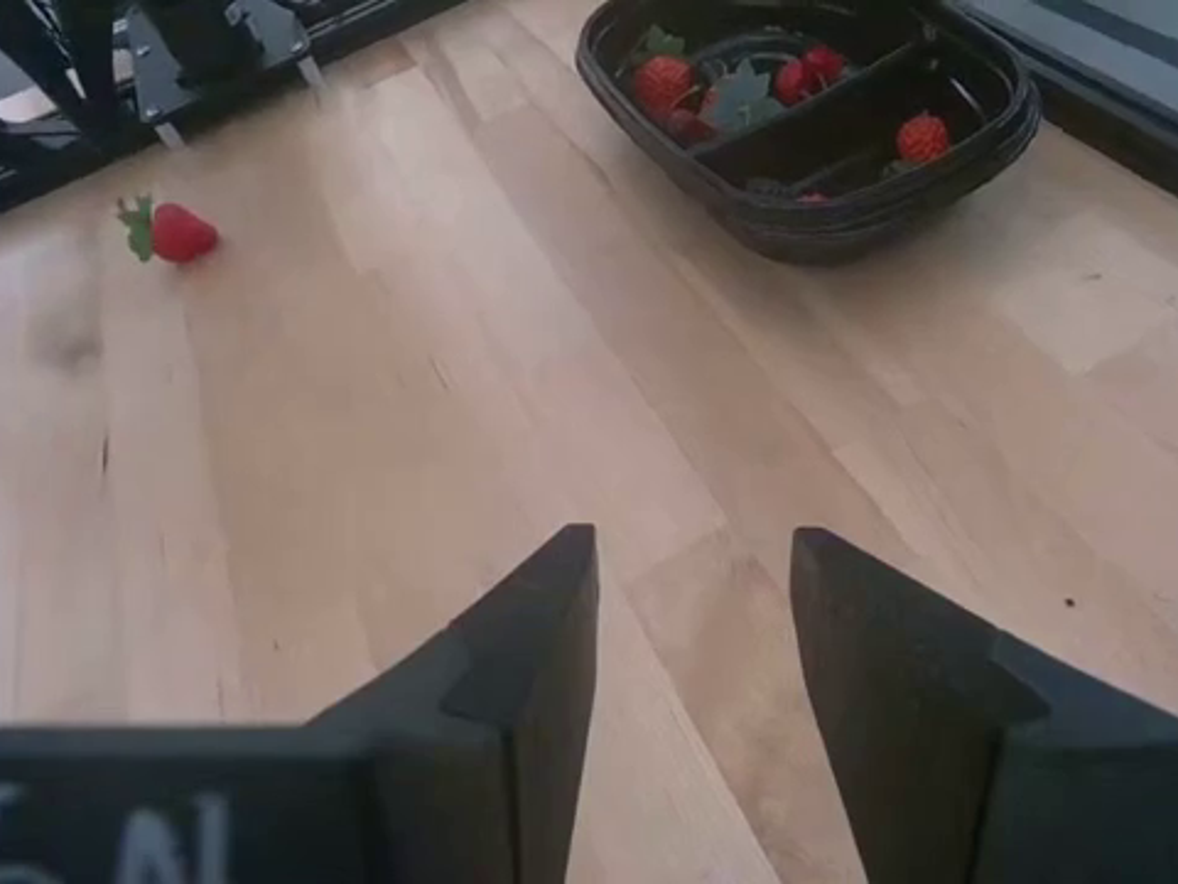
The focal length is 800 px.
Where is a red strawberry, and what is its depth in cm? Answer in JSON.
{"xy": [170, 234], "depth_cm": 45.8}
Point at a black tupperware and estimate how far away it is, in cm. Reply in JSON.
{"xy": [933, 65], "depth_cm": 37.7}
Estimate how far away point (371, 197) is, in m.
0.468
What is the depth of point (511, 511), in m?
0.316
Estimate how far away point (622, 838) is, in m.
0.236
